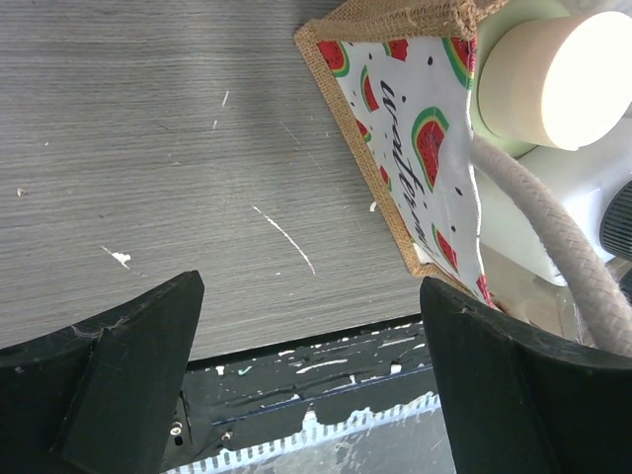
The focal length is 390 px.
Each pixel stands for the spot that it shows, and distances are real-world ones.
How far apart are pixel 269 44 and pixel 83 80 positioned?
0.110 m

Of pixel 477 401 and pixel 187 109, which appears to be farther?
pixel 187 109

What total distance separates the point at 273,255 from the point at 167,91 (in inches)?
5.31

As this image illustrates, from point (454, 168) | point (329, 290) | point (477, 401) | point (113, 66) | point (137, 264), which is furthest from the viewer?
point (329, 290)

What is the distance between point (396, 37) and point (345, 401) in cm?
33.6

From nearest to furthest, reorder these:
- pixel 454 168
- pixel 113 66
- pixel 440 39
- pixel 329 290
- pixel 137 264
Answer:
pixel 440 39 → pixel 454 168 → pixel 113 66 → pixel 137 264 → pixel 329 290

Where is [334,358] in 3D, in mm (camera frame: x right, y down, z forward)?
(17, 112, 361)

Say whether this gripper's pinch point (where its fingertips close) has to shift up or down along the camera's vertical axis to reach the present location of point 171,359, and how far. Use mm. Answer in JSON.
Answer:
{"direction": "down", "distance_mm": 20}

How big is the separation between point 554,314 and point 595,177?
0.221ft

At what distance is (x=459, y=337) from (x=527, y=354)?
3.5 cm

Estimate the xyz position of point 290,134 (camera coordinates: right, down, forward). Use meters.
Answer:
(-0.018, -0.072, 0.268)

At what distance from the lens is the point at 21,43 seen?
0.668 ft

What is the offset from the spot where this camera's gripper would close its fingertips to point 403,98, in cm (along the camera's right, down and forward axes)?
(4.2, -8.2, 2.9)

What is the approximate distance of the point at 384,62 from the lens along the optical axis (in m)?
0.183

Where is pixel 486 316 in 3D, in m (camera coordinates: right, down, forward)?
(0.044, 0.020, 0.101)

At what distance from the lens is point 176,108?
0.239 metres

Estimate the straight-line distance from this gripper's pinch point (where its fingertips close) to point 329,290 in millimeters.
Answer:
183

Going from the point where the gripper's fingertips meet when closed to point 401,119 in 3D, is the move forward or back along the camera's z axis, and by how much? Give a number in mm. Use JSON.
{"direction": "forward", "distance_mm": 43}

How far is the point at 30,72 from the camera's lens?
0.209 m

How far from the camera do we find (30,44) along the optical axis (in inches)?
8.06

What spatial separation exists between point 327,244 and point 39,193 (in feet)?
0.645

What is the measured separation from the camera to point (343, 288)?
1.095 feet

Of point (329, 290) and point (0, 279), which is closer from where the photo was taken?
point (0, 279)

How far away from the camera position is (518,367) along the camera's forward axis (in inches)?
3.10

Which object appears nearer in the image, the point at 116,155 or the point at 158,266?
the point at 116,155

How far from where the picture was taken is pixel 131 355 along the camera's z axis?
9.3cm

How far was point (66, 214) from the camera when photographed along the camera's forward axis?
243 mm
